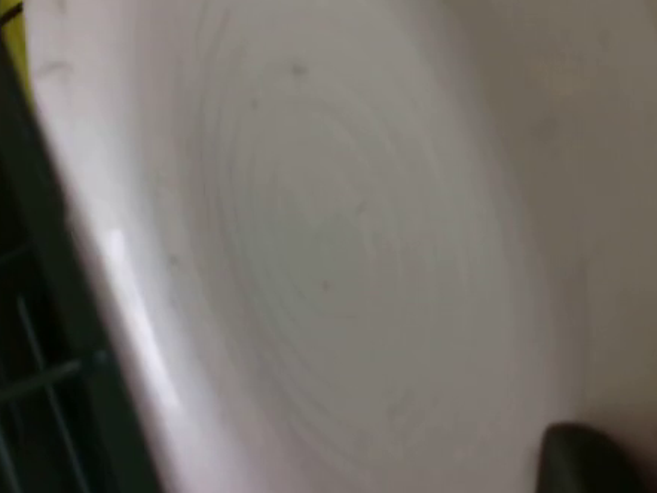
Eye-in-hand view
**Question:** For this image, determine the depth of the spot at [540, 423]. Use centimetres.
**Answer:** Approximately 13.5 cm.

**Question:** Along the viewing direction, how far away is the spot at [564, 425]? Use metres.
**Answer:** It's 0.117 m away.

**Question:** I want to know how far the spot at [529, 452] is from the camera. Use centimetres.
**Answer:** It's about 13.8 cm away.

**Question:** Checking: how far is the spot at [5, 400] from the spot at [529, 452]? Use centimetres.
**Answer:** My estimate is 17.1 cm.

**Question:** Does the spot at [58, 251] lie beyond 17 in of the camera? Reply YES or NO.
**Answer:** NO.

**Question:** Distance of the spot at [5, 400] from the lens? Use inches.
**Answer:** About 10.1 in from the camera.

